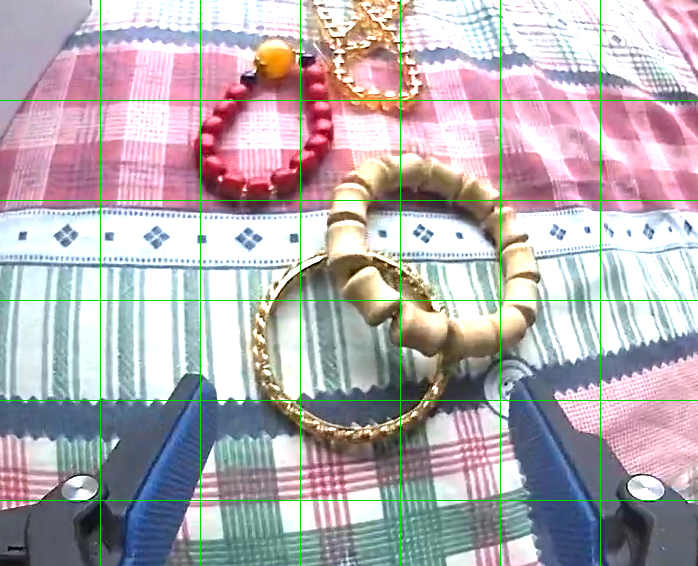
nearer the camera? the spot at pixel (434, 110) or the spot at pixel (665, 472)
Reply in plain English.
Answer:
Looks like the spot at pixel (665, 472).
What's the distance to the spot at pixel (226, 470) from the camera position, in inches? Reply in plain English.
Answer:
5.8 in.
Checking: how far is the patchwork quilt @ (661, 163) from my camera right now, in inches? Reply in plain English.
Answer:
Roughly 10.1 in.
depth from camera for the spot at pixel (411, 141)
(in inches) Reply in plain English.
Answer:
It's roughly 8.4 in from the lens.
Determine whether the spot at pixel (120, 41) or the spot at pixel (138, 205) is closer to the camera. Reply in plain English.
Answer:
That's the spot at pixel (138, 205).
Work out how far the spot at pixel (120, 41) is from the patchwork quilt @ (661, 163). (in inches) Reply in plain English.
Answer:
Around 11.5 in.
